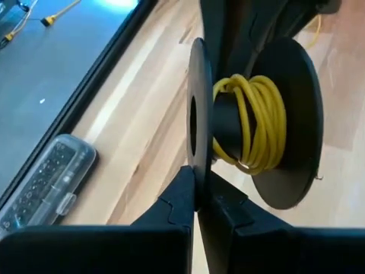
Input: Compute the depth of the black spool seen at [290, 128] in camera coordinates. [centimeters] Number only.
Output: 9.5
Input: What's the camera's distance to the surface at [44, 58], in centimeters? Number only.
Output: 209.1
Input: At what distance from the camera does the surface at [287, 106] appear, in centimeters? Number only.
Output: 9.7
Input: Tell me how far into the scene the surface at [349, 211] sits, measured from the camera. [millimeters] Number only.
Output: 233
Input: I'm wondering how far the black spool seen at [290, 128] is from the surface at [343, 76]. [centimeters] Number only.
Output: 26.3
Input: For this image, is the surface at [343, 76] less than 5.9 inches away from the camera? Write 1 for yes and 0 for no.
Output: 0
